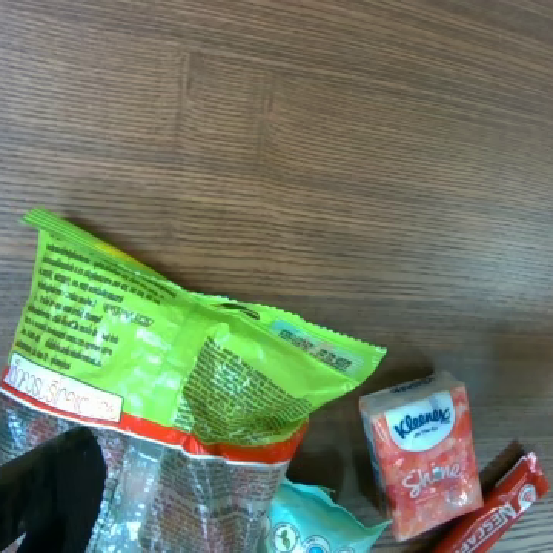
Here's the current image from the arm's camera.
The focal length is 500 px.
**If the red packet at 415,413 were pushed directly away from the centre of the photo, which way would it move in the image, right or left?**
right

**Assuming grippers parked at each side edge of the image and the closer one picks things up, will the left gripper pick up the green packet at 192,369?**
yes

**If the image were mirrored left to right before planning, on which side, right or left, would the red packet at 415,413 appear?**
left

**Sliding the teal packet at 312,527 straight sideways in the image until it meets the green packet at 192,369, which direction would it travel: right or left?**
left

